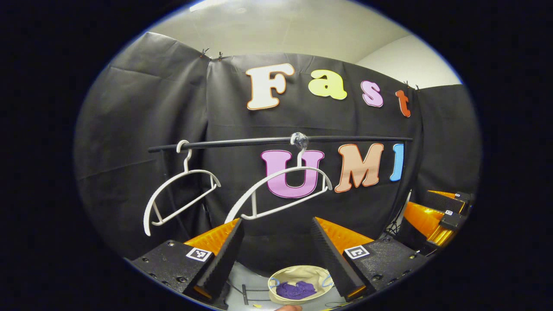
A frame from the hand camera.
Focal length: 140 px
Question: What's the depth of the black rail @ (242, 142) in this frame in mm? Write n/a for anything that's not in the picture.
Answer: 291 millimeters.

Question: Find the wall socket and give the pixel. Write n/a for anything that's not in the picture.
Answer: n/a

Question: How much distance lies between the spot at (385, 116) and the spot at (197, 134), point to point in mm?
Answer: 1049 millimeters.

